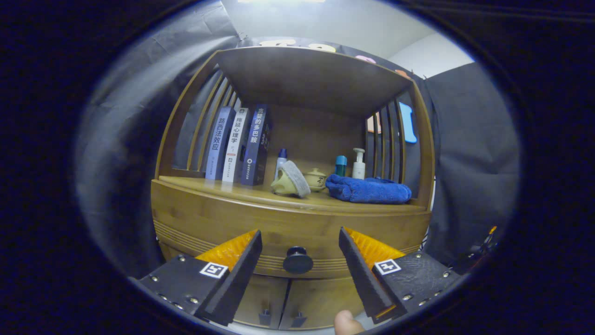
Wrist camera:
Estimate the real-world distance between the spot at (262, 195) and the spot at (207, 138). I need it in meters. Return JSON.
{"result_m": 0.27}
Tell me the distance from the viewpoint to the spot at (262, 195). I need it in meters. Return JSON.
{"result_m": 0.24}
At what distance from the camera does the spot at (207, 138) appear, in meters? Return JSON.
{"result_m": 0.35}
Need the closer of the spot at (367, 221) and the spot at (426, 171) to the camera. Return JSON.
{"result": "spot at (367, 221)"}
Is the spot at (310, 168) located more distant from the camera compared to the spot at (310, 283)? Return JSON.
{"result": true}
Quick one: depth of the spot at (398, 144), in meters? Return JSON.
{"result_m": 0.39}
